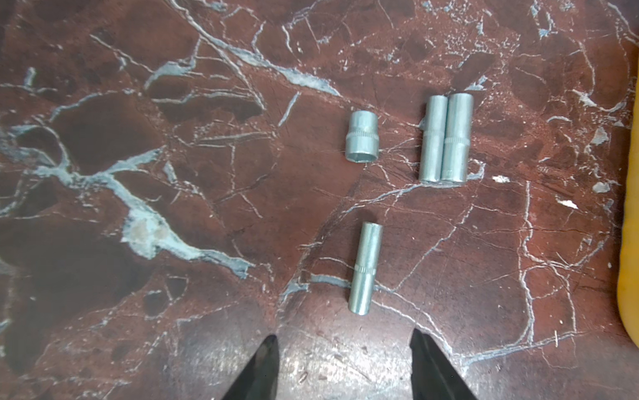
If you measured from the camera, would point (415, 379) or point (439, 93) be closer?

Point (415, 379)

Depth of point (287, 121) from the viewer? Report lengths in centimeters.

15.9 cm

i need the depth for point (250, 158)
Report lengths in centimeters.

15.8 cm

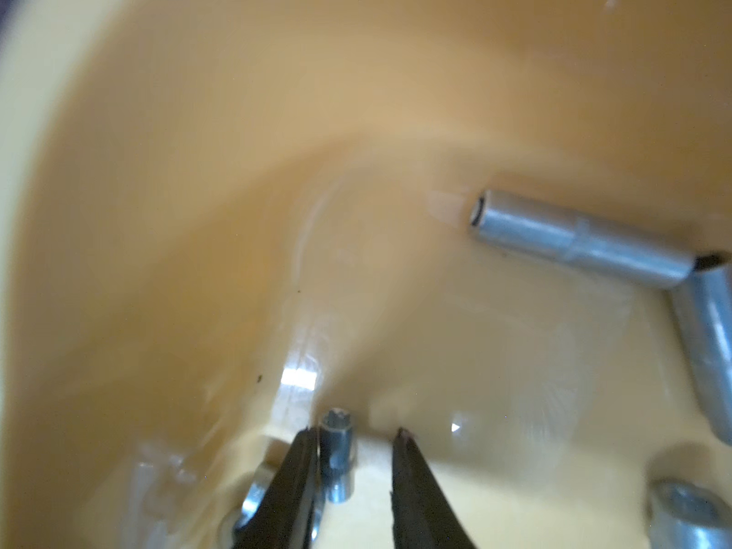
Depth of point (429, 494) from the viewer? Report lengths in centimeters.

7.0 cm

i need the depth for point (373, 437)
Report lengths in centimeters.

9.8 cm

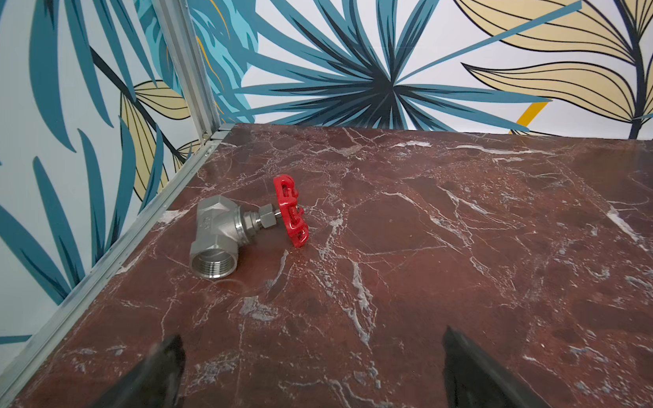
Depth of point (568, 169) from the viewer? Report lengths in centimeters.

32.9 cm

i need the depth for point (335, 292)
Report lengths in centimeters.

22.1 cm

